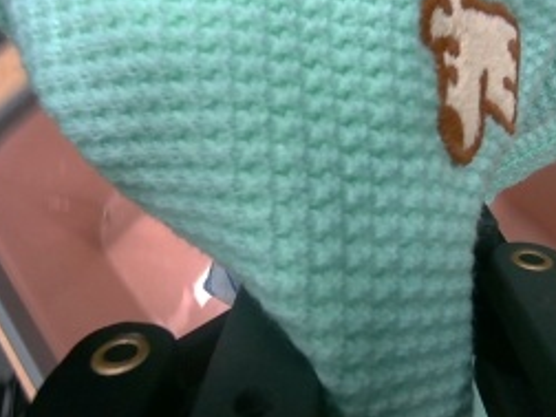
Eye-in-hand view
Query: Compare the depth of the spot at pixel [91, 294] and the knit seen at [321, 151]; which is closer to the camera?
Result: Looks like the knit seen at [321, 151].
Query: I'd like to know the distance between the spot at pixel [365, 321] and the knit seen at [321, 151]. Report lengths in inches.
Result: About 0.9 in apart.
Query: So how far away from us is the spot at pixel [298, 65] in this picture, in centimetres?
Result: I'd estimate 6.0 cm.
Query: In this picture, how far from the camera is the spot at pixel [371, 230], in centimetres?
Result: The spot at pixel [371, 230] sits about 6.2 cm away.
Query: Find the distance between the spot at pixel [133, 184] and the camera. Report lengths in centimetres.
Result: Estimated at 7.0 cm.
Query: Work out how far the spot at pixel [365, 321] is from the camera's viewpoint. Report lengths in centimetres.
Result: It's 6.3 cm away.
